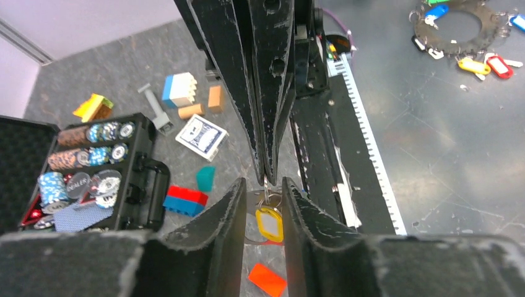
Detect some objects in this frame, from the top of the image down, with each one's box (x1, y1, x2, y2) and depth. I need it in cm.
1. red key tag: [487, 55, 513, 79], 44.8 cm
2. white and blue block: [162, 72, 197, 108], 56.6 cm
3. yellow toy block: [73, 93, 114, 123], 60.9 cm
4. wooden cylinder: [178, 103, 205, 119], 55.3 cm
5. poker chip case: [0, 113, 170, 235], 54.2 cm
6. deck of cards: [176, 114, 228, 161], 52.0 cm
7. teal plastic block: [196, 166, 215, 192], 49.1 cm
8. red and blue block: [163, 186, 208, 217], 45.8 cm
9. orange block: [248, 264, 287, 297], 39.0 cm

